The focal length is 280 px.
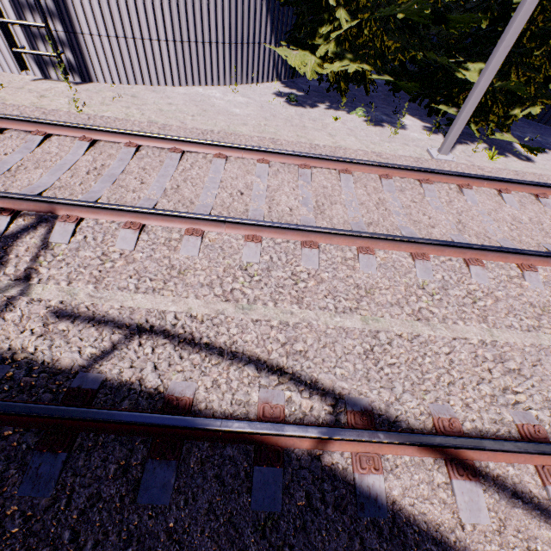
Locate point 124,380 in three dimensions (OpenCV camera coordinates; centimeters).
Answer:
(-130, 90, 238)

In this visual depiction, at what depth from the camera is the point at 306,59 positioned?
7.08 metres

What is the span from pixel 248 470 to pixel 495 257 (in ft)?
13.7

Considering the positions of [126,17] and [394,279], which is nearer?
[394,279]

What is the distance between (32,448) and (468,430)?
348 cm

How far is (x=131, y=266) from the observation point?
10.8 feet

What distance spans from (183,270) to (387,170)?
4.18 meters

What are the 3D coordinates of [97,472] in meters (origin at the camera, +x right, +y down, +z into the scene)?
(-1.27, 1.40, 1.96)

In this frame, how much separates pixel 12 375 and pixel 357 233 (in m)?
3.83

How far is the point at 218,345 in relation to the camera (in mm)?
2744

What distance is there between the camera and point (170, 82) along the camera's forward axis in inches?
296

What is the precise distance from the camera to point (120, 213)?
11.7 ft

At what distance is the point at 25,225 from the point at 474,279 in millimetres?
5864

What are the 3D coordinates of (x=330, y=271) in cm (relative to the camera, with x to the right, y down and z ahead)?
(70, -5, 354)

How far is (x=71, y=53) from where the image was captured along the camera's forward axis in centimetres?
667

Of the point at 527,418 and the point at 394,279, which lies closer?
the point at 527,418

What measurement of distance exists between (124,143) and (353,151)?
4582mm

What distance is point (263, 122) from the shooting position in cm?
668

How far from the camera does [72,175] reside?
4234 millimetres

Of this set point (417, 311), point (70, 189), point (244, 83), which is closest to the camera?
point (417, 311)

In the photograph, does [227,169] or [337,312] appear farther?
[227,169]

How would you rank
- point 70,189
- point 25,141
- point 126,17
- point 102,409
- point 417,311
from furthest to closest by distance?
point 126,17 → point 25,141 → point 70,189 → point 417,311 → point 102,409

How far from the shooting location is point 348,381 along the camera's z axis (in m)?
2.61
